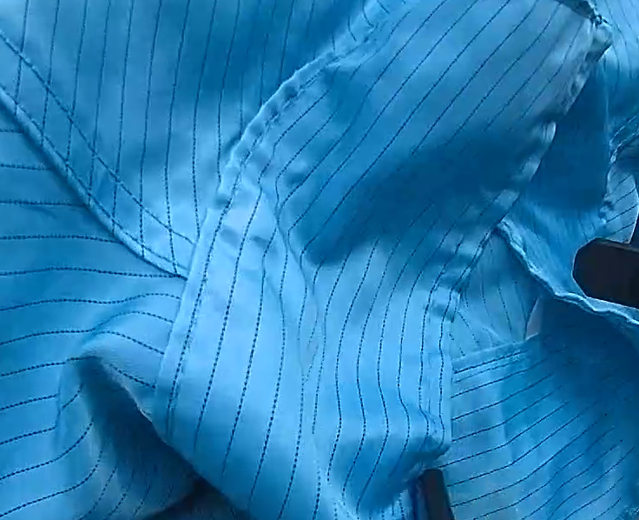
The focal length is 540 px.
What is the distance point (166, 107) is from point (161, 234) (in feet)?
0.08

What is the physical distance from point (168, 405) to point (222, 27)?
0.07 metres

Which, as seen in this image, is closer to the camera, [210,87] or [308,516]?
[308,516]

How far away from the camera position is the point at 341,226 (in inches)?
4.18

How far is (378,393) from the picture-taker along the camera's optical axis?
9.8 cm

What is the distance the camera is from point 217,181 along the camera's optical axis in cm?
10.1

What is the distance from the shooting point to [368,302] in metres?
0.11

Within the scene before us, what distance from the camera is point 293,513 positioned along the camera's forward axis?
7.7 centimetres

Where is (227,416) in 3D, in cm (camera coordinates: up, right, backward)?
(-2.3, -1.4, -7.6)

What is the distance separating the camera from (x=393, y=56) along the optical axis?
106mm

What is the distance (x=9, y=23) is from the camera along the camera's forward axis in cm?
7.4

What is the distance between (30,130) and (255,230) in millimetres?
46

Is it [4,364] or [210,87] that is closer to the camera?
[4,364]

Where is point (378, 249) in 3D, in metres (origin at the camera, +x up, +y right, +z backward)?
(0.002, 0.012, -0.111)

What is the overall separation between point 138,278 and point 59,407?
1.04 inches

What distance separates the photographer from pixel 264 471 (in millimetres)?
76

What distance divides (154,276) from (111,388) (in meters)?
0.02

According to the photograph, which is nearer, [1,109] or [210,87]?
[1,109]

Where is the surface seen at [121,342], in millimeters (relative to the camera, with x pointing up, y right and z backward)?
(-12, -31, -79)

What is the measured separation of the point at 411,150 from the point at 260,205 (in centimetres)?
3.2

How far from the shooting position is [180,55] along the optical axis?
9.4 centimetres
